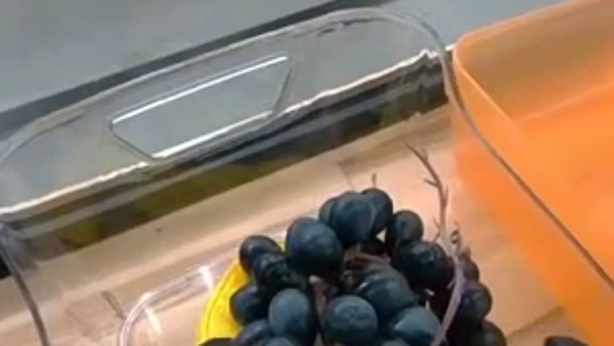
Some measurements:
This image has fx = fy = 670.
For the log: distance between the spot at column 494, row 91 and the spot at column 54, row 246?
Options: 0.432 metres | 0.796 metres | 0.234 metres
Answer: 0.234 metres
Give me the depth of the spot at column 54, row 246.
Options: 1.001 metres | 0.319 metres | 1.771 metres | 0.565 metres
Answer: 0.319 metres
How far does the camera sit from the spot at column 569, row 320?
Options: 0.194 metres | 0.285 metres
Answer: 0.285 metres
